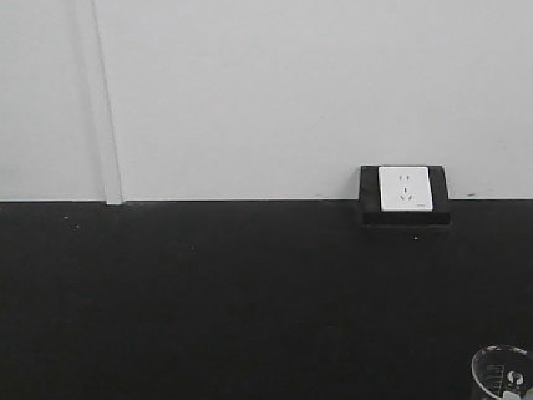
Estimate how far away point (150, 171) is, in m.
1.080
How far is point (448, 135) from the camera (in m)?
1.053
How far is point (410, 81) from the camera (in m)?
1.013
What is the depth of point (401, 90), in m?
1.018
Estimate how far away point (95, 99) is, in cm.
101.5
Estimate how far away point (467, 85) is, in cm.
101.6
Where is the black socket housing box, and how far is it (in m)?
(389, 195), 1.027 m
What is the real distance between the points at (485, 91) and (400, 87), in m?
0.142
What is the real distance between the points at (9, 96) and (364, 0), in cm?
60.7
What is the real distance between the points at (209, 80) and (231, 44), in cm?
7.0
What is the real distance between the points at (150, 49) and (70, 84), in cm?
15.6
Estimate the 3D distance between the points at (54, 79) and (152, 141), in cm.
18.9
